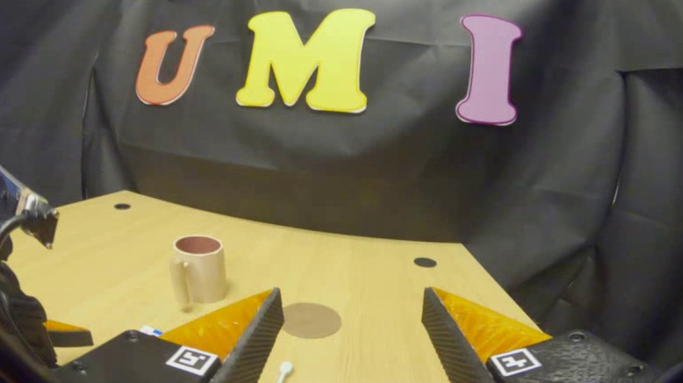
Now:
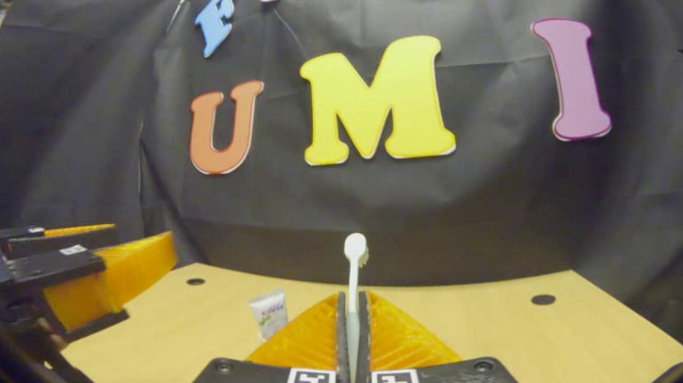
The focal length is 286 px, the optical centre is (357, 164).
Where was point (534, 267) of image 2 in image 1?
[424, 232]
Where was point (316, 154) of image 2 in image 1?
[245, 95]
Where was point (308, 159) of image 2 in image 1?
[239, 99]
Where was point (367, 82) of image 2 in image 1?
[303, 41]
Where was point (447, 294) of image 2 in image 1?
[338, 238]
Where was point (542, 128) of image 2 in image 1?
[446, 106]
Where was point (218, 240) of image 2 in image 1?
[147, 166]
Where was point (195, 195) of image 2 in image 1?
[133, 122]
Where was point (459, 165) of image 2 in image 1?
[366, 124]
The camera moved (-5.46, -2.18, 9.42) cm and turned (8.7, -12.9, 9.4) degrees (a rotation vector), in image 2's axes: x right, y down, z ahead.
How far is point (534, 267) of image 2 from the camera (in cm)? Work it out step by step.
Match in image 1: (424, 232)
Lens distortion: too large to triangulate
Depth by eye: about 55.9 cm
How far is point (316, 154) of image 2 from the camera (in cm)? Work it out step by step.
Match in image 1: (245, 95)
Lens distortion: too large to triangulate
Depth by eye: about 72.2 cm
